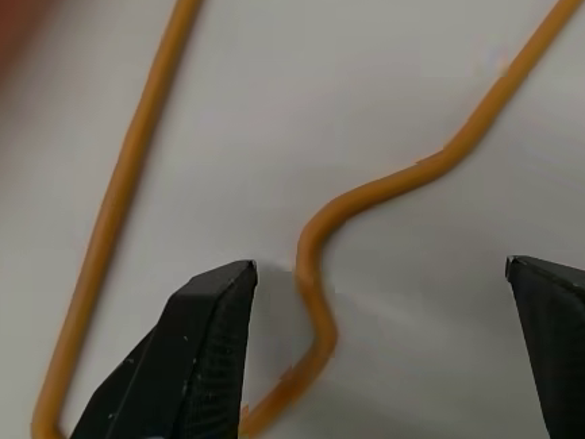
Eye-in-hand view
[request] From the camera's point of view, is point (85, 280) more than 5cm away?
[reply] yes
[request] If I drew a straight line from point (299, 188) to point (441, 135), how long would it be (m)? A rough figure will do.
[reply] 0.03m
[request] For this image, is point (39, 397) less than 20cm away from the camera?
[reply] yes
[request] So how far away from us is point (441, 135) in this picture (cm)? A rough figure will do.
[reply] 11cm
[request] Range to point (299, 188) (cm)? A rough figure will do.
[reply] 11cm
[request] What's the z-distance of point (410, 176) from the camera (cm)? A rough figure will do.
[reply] 11cm
